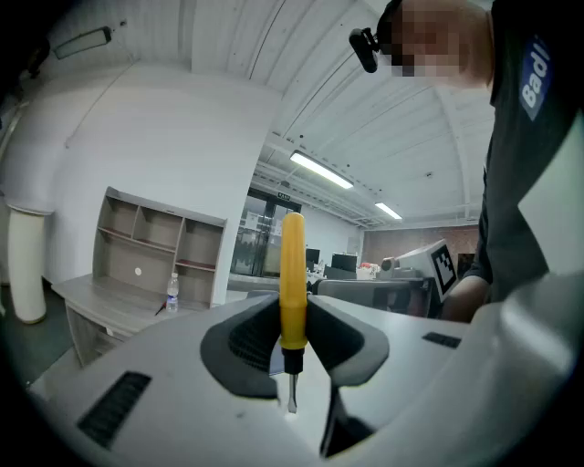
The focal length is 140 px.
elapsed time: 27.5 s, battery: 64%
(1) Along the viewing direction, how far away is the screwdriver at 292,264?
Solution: approx. 0.10 m
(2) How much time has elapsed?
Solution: 27.5 s
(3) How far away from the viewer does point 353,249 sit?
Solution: approx. 4.84 m
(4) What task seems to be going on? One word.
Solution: Grasping
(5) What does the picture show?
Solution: A gripper holds a tool upright over a pale surface in an office-like room, with a person at the right and a desk with shelves at the left.
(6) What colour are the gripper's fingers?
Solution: Dark grey or black
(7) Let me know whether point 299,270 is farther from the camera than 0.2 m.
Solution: no
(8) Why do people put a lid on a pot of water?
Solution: A lid traps heat so the water boils faster.
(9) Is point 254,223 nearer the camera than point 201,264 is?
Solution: no
